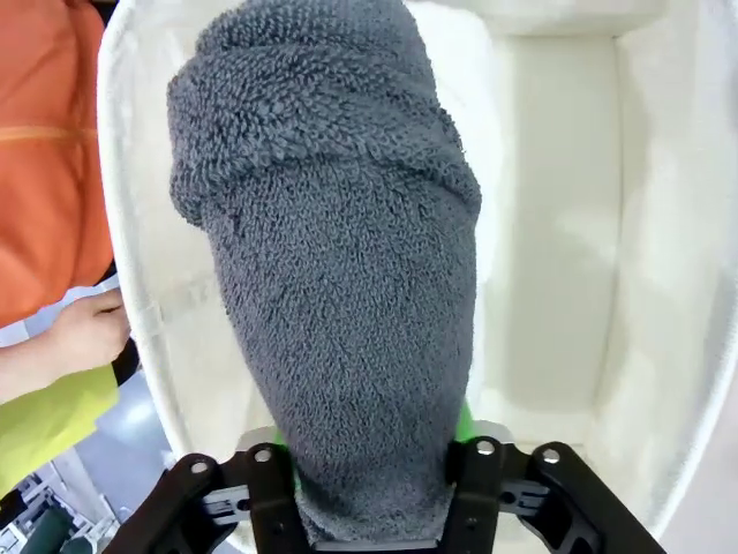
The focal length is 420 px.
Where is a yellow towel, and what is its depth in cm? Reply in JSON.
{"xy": [44, 421], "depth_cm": 94.2}
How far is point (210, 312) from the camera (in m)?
0.20
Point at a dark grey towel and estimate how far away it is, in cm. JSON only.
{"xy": [324, 178], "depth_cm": 8.0}
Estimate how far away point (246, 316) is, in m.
0.09
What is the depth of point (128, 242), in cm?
15.4
